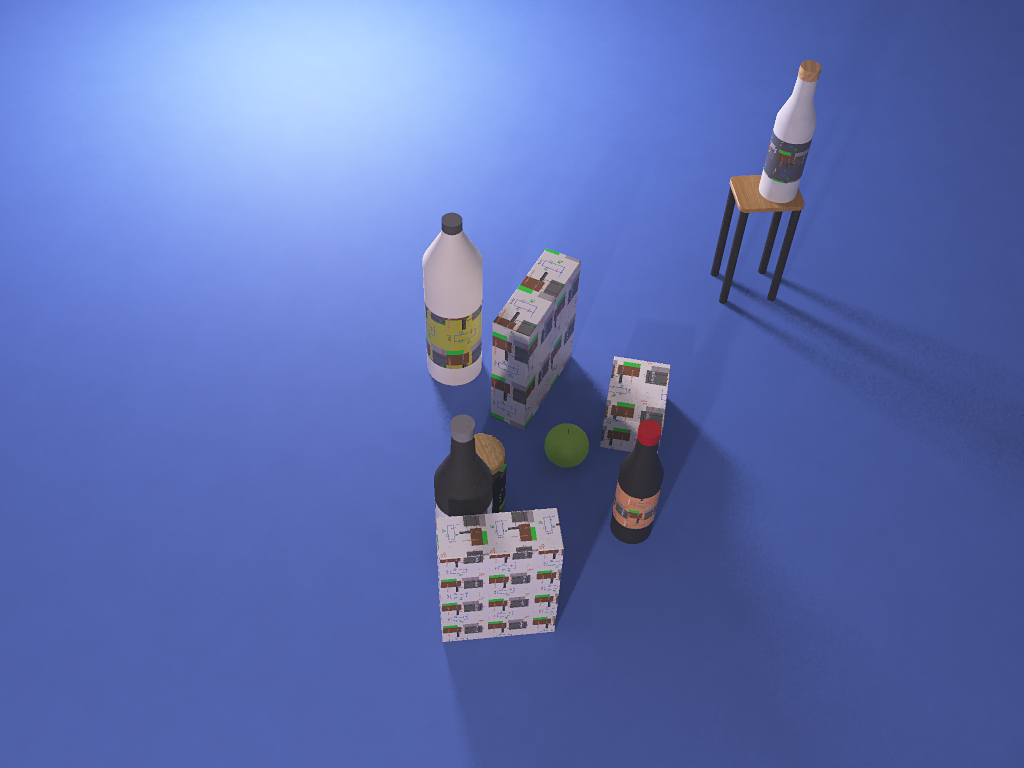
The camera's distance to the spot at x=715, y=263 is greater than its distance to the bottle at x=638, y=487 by 0.44 metres.
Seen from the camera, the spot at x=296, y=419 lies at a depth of 1.73 metres.
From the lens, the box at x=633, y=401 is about 1.68 metres away.
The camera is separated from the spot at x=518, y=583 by 1.40 metres.
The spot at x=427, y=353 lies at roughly 1.77 metres from the camera.
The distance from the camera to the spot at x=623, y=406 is 1.67 metres.
